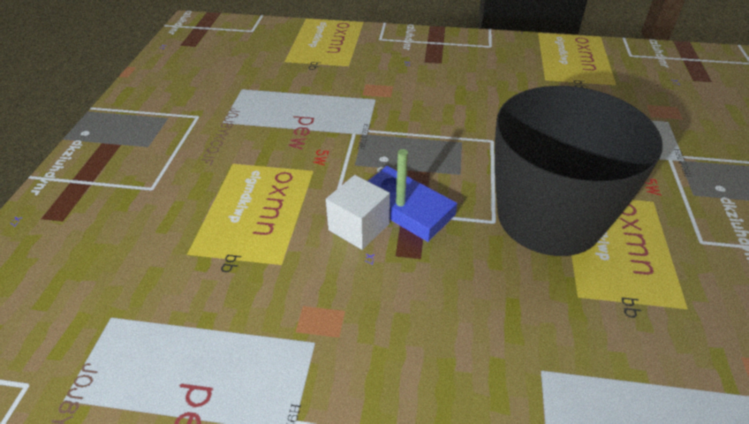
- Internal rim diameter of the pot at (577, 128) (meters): 0.127
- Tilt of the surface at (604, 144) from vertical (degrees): 9
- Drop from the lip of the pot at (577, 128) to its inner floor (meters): 0.098
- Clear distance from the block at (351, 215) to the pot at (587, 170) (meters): 0.093
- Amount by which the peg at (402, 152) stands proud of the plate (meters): 0.060
